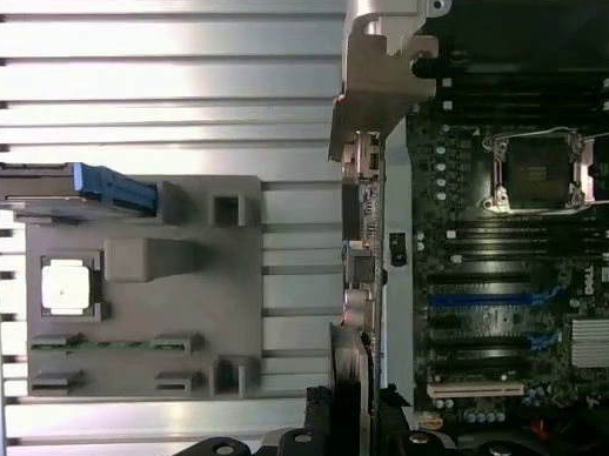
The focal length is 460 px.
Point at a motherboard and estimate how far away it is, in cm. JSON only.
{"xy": [548, 190], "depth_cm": 42.4}
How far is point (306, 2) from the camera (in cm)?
43.5
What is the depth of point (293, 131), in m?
0.438
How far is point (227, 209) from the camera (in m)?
0.406
